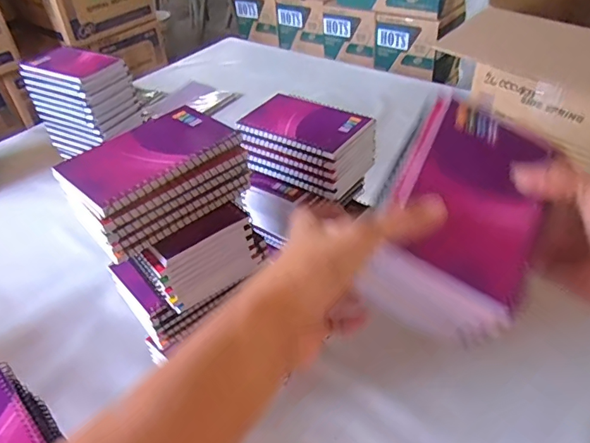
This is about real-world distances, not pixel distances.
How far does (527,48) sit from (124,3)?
1.45 metres

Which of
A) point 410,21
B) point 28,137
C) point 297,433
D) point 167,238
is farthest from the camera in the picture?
point 410,21

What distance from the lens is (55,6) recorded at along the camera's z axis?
150.6 centimetres

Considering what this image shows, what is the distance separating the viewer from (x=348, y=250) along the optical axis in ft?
0.77

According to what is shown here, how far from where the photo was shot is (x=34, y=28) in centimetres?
162.0

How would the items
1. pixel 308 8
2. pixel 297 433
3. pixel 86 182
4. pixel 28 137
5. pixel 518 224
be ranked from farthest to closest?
pixel 308 8, pixel 28 137, pixel 297 433, pixel 86 182, pixel 518 224

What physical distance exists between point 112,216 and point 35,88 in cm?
46.6

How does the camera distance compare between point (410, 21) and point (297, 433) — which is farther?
point (410, 21)

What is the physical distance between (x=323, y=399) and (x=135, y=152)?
0.36 metres

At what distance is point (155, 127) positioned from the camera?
40.6cm

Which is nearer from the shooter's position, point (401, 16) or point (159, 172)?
point (159, 172)

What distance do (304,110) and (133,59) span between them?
151.6 cm

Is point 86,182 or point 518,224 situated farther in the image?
point 86,182

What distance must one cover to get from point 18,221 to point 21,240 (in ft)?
0.18

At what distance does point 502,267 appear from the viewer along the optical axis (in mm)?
266

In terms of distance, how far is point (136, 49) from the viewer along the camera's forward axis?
178.6 cm

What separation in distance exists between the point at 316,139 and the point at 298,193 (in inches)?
2.55

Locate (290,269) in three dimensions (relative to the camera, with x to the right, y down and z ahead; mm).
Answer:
(-2, 23, 228)

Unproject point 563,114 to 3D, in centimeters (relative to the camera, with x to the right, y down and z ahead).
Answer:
(40.3, -16.1, 70.1)

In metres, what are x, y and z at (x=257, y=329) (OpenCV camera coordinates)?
(-0.017, 0.049, 0.212)

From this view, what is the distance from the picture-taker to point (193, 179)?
1.196 ft

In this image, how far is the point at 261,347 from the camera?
21.1 centimetres

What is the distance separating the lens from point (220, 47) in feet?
4.38
